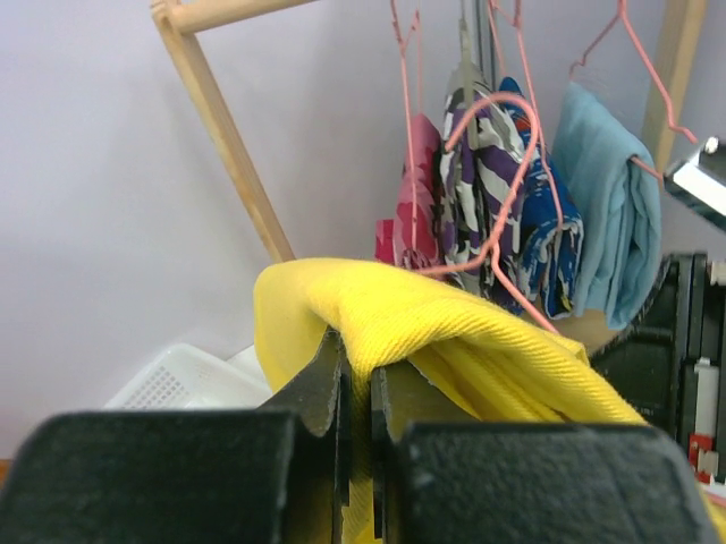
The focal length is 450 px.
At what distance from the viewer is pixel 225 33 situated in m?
0.597

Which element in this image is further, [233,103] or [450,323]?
[233,103]

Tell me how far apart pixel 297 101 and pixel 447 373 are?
2.146 ft

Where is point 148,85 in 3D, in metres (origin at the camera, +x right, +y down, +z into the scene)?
(-0.292, -0.248, 0.580)

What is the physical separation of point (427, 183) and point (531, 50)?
32.7 cm

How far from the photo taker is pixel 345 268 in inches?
5.47

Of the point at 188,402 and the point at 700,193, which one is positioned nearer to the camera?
the point at 700,193

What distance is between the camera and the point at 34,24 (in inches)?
19.49

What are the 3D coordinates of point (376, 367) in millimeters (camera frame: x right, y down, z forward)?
(1, 21, 101)

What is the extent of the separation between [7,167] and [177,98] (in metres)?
0.223

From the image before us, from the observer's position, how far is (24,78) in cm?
51.2

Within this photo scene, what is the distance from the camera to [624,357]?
221mm

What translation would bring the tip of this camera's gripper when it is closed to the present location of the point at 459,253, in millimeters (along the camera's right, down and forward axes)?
(106, -42, 364)

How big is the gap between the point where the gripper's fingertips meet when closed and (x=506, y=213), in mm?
337

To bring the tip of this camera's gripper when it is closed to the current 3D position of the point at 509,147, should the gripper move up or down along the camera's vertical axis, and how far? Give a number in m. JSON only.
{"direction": "up", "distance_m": 0.135}

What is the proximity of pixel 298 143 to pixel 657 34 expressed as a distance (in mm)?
504

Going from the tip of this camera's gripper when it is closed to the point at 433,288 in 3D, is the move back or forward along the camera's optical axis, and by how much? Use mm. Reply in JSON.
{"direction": "back", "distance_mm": 26}

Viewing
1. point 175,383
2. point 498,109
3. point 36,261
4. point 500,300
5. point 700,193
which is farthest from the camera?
point 175,383

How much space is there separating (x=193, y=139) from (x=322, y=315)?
1.972 feet

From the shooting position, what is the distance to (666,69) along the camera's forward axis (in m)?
0.474

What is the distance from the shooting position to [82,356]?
71.7 centimetres

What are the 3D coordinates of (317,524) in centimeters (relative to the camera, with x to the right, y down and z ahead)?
(-0.7, 3.2, 5.6)

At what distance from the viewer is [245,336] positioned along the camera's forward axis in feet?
2.843

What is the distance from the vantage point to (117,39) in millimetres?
539

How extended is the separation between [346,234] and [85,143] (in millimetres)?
452

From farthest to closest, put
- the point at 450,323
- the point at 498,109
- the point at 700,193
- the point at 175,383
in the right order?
the point at 175,383
the point at 498,109
the point at 700,193
the point at 450,323
